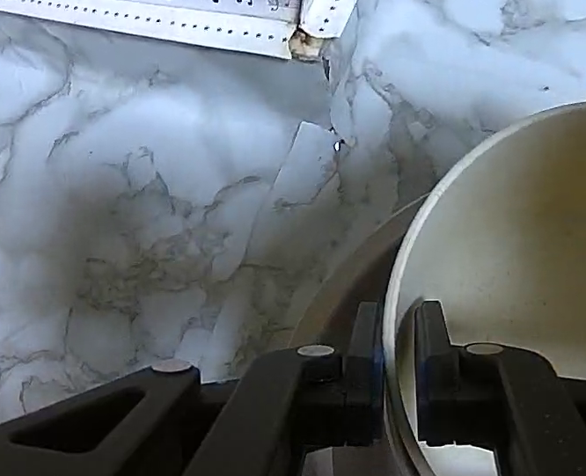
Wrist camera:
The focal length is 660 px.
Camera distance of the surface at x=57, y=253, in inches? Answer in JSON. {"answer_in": 12}
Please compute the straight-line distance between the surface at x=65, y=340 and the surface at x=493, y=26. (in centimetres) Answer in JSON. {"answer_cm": 26}
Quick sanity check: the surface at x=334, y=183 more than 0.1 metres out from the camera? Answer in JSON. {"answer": true}
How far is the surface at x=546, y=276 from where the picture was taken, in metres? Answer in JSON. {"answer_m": 0.17}
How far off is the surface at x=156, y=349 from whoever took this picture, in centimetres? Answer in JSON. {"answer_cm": 28}
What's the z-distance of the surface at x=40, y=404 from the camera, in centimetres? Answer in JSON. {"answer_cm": 27}
